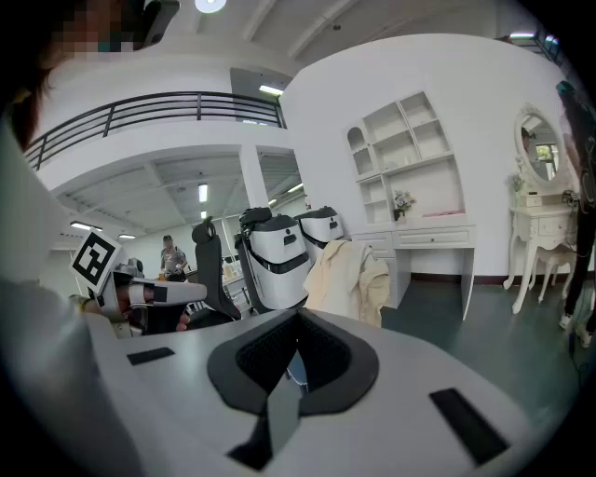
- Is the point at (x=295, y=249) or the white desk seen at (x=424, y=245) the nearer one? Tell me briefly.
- Should be the white desk seen at (x=424, y=245).
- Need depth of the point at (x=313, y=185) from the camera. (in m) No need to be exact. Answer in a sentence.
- It's roughly 2.2m from the lens.
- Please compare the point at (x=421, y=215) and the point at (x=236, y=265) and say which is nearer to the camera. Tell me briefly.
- The point at (x=421, y=215), by the look of it.
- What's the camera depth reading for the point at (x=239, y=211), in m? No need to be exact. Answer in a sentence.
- The point at (x=239, y=211) sits about 4.6m away.
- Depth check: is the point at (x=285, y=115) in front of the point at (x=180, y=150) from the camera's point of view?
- no
